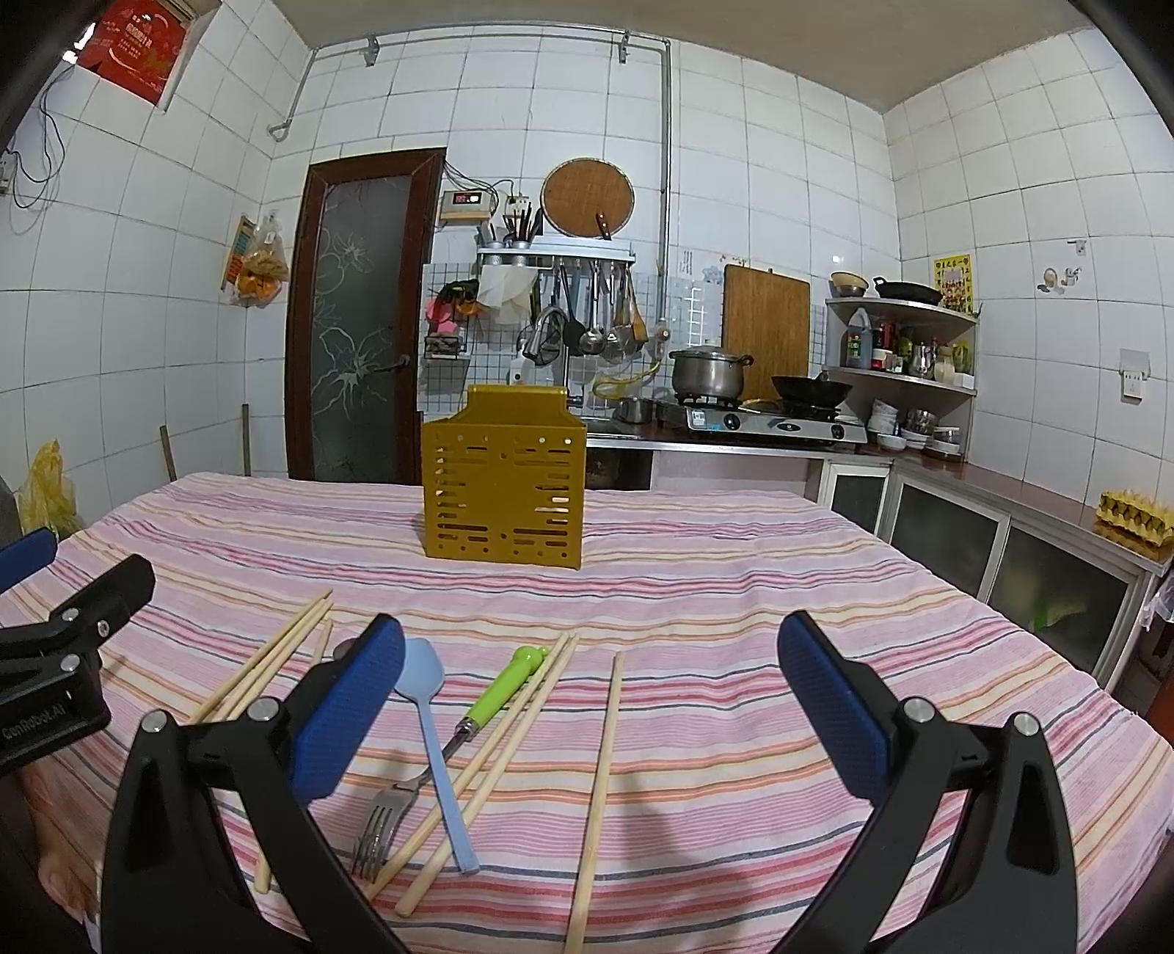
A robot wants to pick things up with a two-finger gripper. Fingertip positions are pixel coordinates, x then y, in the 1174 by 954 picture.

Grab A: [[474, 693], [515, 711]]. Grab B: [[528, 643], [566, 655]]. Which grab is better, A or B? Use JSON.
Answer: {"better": "A", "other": "slips"}

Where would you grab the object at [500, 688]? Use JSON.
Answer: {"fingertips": [[478, 681], [532, 699]]}

